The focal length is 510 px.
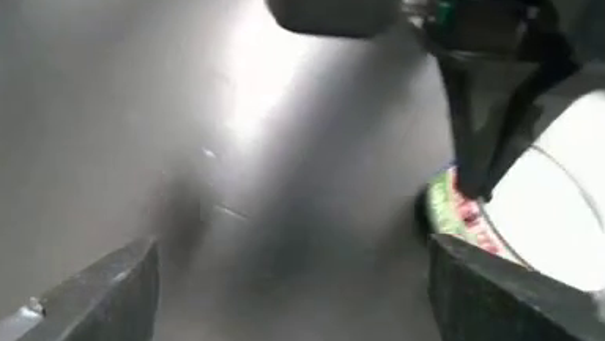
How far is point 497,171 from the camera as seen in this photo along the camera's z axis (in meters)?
0.23

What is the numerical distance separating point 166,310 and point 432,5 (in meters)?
0.15

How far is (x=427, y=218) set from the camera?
267 mm

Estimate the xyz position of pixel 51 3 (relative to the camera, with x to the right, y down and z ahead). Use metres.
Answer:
(-0.123, -0.082, 0.237)

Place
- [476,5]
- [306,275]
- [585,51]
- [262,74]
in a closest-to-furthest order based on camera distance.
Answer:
[585,51] < [476,5] < [306,275] < [262,74]

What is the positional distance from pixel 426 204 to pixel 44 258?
182 mm

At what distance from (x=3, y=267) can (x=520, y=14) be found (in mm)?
195

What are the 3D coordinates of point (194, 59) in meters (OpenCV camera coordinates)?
(-0.056, -0.057, 0.259)

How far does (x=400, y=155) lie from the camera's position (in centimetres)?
28.8

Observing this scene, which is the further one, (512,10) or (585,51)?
(512,10)

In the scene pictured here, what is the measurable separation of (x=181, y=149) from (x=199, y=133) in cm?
1.4

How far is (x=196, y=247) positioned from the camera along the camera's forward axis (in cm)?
19.7

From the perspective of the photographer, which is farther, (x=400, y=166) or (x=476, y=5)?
(x=400, y=166)

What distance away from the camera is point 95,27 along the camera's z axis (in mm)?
241

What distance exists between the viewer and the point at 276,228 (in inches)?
8.70

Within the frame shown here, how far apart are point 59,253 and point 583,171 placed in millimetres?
333

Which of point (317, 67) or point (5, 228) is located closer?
point (5, 228)

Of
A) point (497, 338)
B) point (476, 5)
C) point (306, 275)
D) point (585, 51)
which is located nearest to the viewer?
point (497, 338)

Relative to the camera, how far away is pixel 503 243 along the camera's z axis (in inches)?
9.70

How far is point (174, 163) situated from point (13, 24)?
0.10 metres

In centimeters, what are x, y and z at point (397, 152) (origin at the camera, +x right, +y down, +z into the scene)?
(5.0, -1.0, 28.8)

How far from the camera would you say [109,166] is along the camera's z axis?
0.657 feet

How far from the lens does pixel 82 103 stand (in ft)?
0.69
